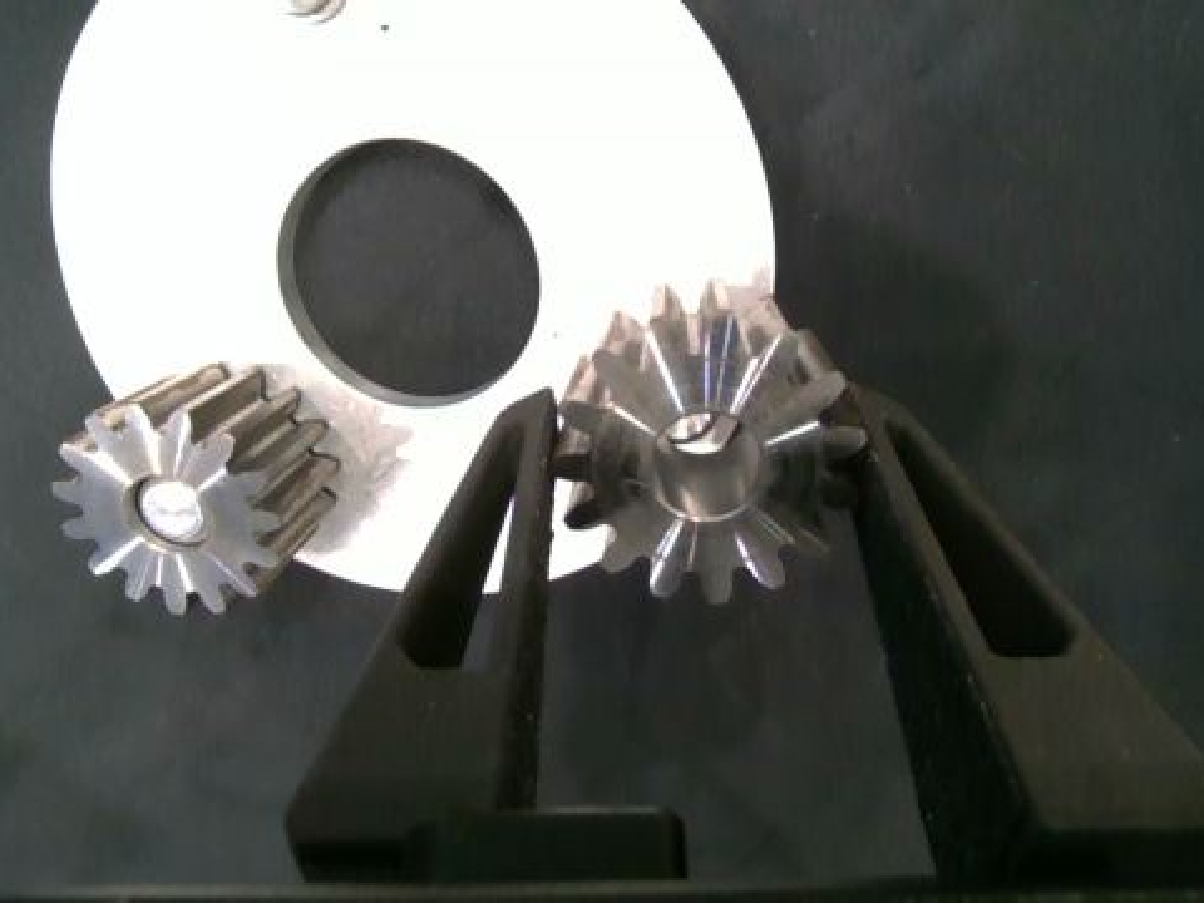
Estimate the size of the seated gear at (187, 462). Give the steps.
Physical span ~ 4.1 cm
Edge pixels: (154, 387), (246, 596)
Span in pixels = sqrt((246 - 154)**2 + (596 - 387)**2) = 228 px
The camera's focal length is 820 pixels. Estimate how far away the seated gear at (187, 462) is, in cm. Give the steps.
Depth = focal length * physical span / span in pixels = 820 * 4.1 / 228 = 14.7 cm
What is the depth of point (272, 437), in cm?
15.4
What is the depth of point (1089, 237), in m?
0.150
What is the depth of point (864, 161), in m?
0.148
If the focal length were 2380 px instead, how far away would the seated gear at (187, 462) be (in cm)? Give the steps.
Depth = focal length * physical span / span in pixels = 2380 * 4.1 / 228 = 42.8 cm
